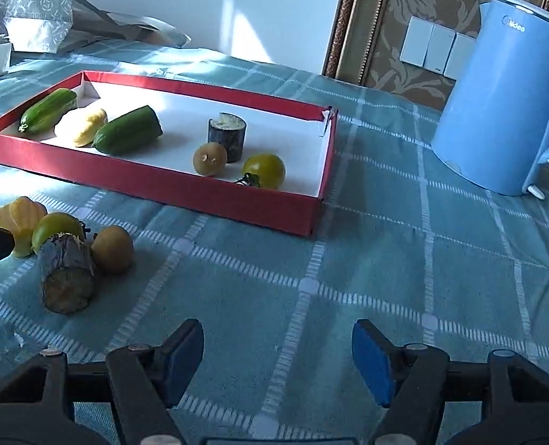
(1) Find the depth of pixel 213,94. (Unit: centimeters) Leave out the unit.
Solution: 43.9
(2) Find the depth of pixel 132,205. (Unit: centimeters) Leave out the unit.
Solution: 30.0
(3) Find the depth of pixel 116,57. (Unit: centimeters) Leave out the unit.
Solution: 58.7
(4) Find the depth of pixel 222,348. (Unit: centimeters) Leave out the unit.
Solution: 21.6
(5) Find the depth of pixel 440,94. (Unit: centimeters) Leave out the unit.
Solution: 69.0
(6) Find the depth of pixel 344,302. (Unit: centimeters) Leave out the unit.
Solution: 25.8
